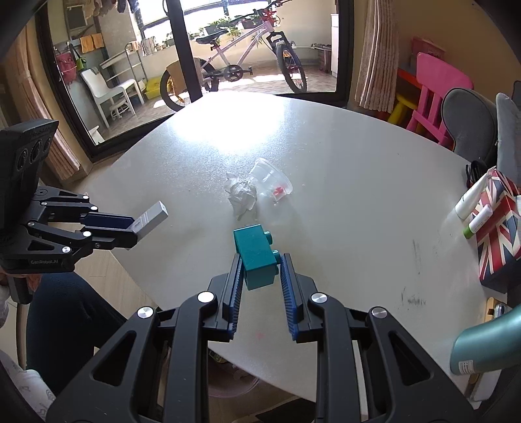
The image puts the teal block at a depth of 12.0 cm.
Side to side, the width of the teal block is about 2.0 cm.
